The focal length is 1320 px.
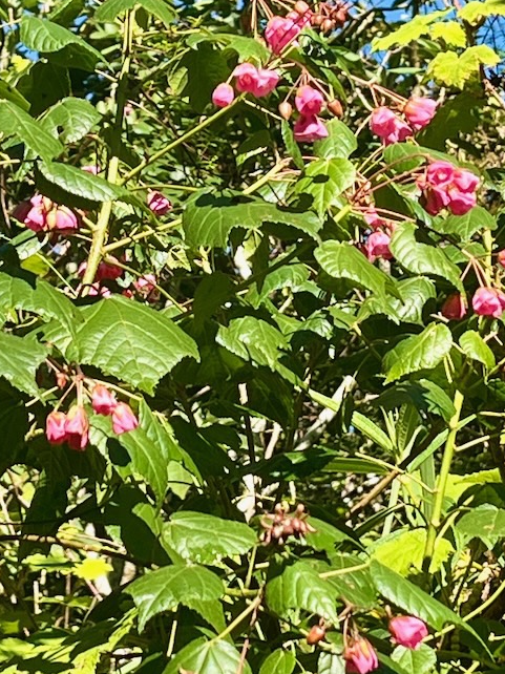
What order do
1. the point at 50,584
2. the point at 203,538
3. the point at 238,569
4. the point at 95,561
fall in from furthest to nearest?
the point at 50,584
the point at 95,561
the point at 238,569
the point at 203,538

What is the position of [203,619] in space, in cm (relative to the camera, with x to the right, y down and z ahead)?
(-4, 25, 119)

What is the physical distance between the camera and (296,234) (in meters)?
1.40

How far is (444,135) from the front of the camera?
1825 mm

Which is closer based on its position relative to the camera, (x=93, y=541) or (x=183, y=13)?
(x=93, y=541)

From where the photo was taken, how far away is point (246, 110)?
1.60 metres

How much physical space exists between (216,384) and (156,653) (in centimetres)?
37

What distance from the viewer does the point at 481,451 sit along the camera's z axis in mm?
2607

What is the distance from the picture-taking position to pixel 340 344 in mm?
1723

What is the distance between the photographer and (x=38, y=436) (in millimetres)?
1273

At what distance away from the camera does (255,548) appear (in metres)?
1.25

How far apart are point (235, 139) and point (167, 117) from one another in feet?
0.56

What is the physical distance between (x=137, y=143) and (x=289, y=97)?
50.8 inches

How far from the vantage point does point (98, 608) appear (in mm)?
1562

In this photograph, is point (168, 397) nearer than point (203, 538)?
No

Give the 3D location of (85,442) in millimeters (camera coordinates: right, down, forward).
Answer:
(-147, 93, 1168)

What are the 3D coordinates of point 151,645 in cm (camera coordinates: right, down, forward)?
(-10, 31, 133)

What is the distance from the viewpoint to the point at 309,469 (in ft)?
4.66

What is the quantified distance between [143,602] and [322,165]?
530 millimetres

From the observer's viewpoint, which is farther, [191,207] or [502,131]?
[502,131]

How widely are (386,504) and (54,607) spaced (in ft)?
3.97

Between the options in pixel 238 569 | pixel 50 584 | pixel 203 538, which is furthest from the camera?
pixel 50 584

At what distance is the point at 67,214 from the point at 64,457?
0.88 ft
